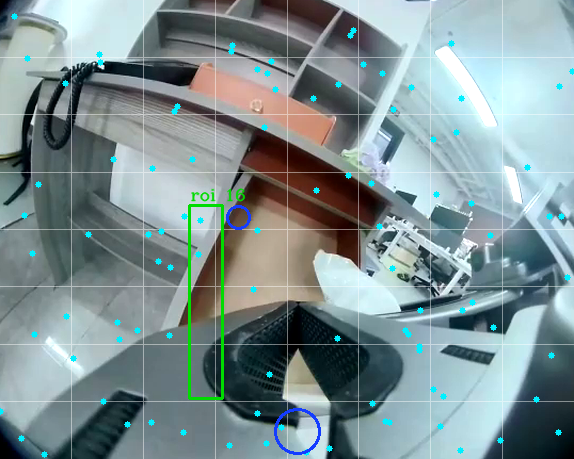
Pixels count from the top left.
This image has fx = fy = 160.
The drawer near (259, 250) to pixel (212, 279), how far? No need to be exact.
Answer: 3 in.
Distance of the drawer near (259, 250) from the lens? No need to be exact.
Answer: 9 in.
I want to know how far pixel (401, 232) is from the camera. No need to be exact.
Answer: 98 in.
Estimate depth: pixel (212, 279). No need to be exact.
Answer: 7 in.
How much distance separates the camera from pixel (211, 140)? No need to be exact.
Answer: 7 in.
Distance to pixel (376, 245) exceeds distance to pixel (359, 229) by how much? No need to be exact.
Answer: 128 in.
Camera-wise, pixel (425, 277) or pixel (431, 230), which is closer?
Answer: Pixel (431, 230).
